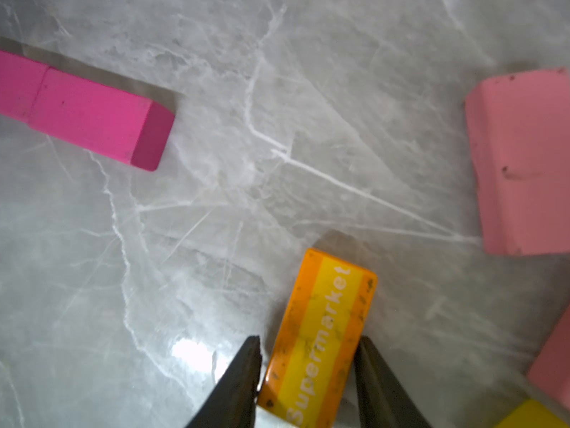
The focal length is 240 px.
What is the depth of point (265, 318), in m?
0.10
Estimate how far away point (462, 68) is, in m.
0.10
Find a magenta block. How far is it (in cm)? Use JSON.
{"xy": [535, 198], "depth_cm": 8.2}
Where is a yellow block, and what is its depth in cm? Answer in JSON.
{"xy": [322, 326], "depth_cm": 8.7}
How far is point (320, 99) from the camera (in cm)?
11.0
